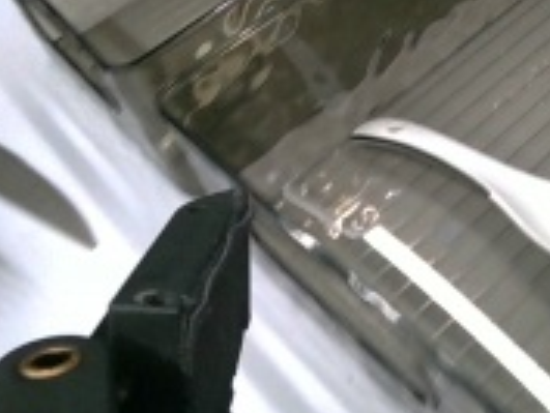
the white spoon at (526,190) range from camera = 0.23 metres
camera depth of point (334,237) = 0.26 metres
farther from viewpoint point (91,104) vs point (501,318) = Point (91,104)
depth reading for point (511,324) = 0.22 metres
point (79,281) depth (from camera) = 0.28 metres
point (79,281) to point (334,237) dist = 0.10 metres
